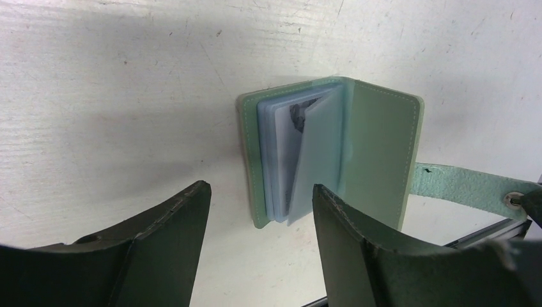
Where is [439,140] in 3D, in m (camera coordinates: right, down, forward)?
(0.191, -0.019, 0.308)

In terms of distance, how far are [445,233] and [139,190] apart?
0.429 meters

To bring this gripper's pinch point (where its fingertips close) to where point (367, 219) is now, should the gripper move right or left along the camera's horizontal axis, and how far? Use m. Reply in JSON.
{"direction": "right", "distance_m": 0.039}

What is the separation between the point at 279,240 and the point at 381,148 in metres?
0.120

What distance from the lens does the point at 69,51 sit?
127mm

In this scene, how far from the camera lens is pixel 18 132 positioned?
0.425 feet

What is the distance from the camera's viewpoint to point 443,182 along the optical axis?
167mm

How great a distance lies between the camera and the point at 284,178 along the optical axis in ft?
0.647

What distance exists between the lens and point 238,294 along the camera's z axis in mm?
243

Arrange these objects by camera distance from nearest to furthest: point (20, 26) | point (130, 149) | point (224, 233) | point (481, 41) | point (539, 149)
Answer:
point (20, 26)
point (130, 149)
point (224, 233)
point (481, 41)
point (539, 149)

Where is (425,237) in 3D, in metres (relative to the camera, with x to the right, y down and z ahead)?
(0.217, 0.112, 0.381)

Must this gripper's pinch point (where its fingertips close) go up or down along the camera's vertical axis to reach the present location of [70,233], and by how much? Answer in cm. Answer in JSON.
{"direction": "down", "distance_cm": 2.7}

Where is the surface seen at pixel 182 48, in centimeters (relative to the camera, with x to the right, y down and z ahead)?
(-4.7, -5.9, 15.0)

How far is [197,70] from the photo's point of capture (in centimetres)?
15.8

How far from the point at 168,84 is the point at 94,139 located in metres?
0.049

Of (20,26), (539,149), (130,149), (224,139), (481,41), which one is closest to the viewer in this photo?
(20,26)

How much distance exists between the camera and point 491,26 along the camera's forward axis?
276mm

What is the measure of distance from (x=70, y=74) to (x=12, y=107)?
0.029 metres

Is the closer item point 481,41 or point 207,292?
point 207,292

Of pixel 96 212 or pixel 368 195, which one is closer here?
pixel 96 212

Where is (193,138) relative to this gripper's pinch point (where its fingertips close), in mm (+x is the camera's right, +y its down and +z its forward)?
(-42, -28, 22)

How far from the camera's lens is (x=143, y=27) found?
138mm

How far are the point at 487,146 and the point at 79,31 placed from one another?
1.501ft

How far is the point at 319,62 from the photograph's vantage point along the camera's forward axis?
196 millimetres

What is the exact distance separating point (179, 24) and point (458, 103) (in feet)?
0.979

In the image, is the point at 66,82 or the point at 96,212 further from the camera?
the point at 96,212

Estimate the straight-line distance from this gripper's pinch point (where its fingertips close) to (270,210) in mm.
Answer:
68
